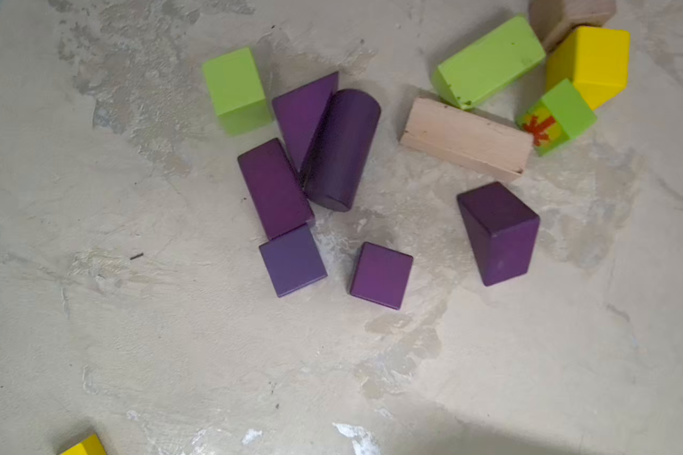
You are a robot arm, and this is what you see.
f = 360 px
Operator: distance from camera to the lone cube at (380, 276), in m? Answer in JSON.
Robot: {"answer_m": 0.197}
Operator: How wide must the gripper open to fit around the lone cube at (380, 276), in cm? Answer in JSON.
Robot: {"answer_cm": 3.0}
